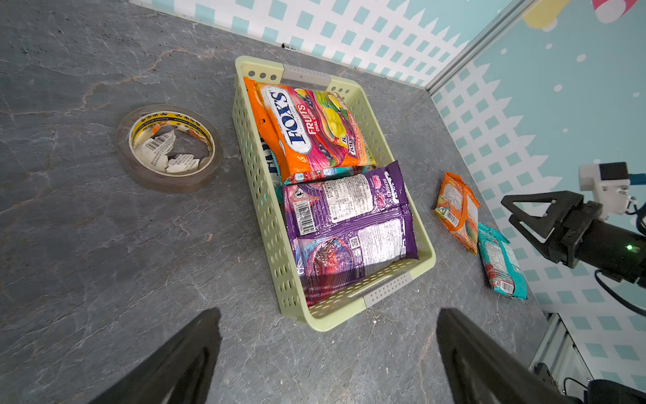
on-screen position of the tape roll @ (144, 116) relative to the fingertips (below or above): above
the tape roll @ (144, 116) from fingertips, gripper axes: left: 7.9 inches, up: 1.9 inches, forward: 7.8 inches
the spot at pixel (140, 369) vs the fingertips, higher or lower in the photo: lower
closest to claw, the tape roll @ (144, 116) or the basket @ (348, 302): basket
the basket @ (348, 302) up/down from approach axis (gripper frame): down: 4.0 inches
